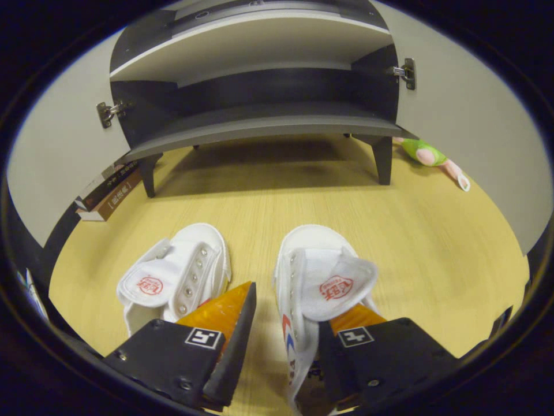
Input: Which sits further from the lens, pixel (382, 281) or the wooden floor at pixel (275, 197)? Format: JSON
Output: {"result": "wooden floor at pixel (275, 197)"}
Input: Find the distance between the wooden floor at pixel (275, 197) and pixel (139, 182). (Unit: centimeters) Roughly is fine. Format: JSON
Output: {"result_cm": 40}
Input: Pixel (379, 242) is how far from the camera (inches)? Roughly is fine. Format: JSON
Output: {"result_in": 8}
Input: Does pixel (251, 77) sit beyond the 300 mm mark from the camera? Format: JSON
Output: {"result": true}
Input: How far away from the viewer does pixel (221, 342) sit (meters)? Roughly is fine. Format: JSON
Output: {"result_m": 0.06}
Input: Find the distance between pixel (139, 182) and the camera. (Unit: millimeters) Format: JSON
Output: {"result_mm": 403}
